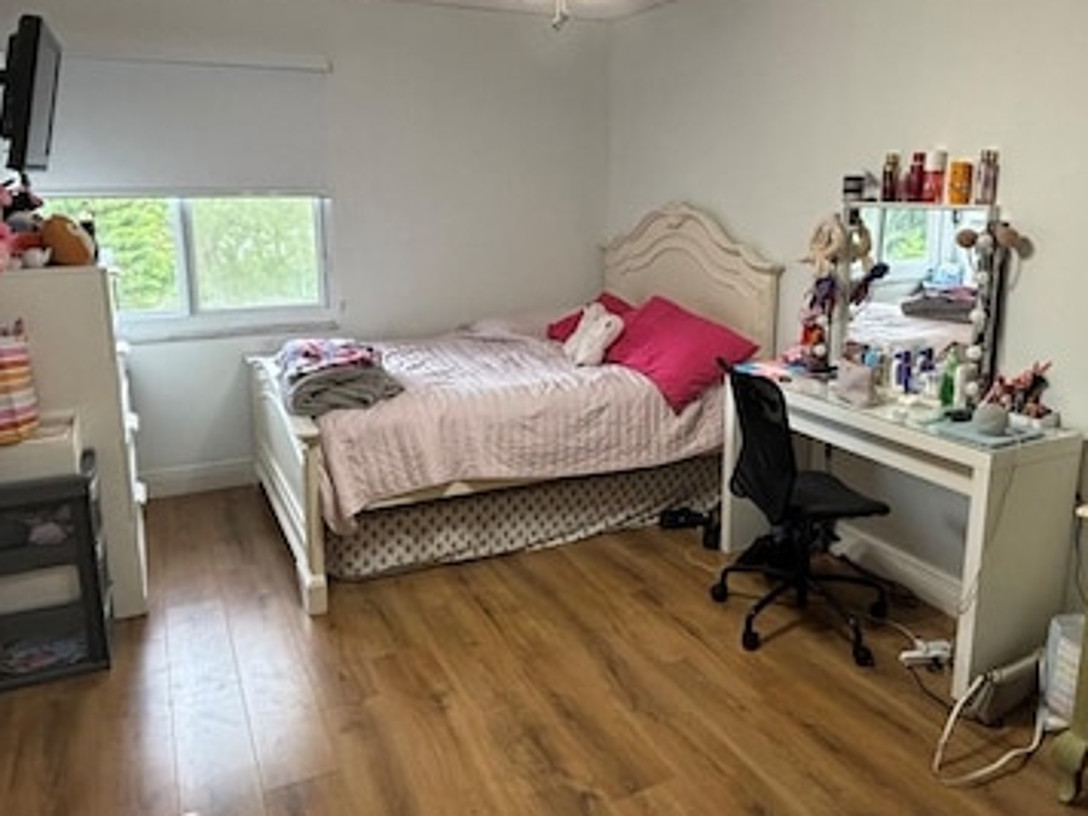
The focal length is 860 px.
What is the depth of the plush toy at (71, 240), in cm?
290.0
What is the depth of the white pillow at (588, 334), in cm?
403.5
